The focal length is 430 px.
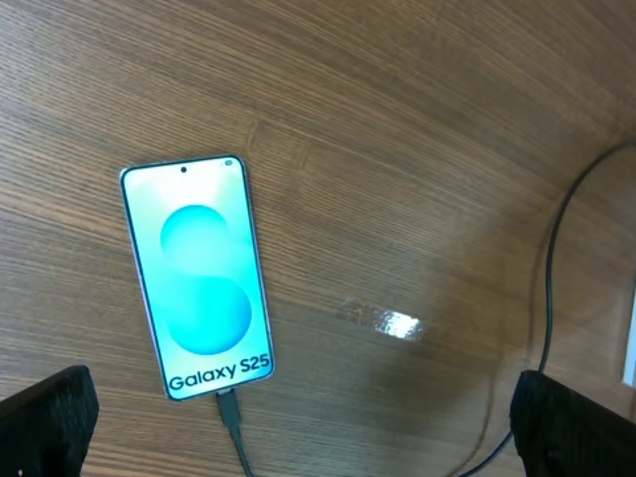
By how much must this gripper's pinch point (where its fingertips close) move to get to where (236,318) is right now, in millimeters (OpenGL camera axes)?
(-49, -16, -173)

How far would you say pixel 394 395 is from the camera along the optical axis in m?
0.332

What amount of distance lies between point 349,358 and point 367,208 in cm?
10.9

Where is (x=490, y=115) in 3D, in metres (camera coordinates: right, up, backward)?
(0.130, 0.092, -0.324)

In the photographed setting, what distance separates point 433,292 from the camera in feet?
1.085

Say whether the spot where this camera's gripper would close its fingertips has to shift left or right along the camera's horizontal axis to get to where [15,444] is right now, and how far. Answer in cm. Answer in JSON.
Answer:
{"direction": "left", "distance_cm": 4.7}

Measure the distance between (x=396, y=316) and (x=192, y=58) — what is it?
0.726ft

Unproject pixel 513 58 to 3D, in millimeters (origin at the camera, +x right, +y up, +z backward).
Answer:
(147, 135, -324)

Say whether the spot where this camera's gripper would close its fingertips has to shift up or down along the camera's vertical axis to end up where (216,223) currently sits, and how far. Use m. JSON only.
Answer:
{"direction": "up", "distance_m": 0.043}

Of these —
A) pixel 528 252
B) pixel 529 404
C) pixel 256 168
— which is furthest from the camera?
pixel 528 252

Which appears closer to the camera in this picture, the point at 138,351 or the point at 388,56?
the point at 138,351

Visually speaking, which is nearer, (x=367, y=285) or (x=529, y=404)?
(x=529, y=404)

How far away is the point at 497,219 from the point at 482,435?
189 mm

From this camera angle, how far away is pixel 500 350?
0.365 m

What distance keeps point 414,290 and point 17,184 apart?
0.261 meters

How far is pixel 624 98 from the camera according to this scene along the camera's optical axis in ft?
1.217

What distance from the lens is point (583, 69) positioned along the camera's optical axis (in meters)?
0.350

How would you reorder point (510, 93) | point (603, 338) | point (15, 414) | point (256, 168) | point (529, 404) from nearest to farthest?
point (15, 414), point (529, 404), point (256, 168), point (510, 93), point (603, 338)

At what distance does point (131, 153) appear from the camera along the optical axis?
0.792ft

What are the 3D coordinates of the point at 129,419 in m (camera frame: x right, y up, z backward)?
(-0.117, -0.112, -0.263)

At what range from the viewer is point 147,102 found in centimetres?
24.0

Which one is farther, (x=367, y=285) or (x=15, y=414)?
(x=367, y=285)

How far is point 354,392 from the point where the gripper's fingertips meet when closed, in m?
0.240

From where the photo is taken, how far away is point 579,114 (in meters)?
0.356

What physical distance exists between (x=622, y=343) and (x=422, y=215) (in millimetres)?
274

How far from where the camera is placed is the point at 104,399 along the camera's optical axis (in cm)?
25.6

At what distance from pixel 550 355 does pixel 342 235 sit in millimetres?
240
